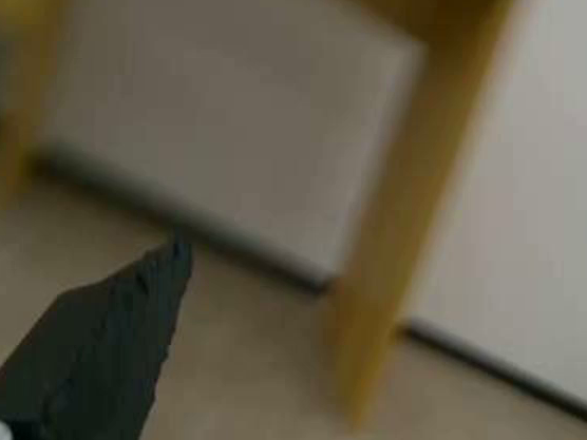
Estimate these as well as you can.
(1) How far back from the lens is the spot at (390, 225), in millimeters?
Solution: About 1024 millimeters
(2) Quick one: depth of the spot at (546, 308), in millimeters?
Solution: About 1528 millimeters
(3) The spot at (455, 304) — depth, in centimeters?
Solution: About 149.1 centimeters
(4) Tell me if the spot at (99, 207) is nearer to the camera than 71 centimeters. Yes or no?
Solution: No
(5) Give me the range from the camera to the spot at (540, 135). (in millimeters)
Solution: About 1408 millimeters
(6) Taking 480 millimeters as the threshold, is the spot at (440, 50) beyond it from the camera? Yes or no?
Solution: Yes
